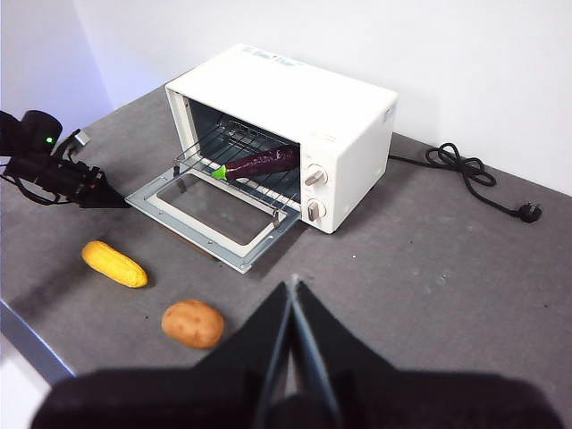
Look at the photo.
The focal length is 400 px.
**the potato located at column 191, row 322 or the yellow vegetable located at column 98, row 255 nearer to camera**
Going with the potato.

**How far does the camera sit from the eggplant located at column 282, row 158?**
Depth: 0.707 m.

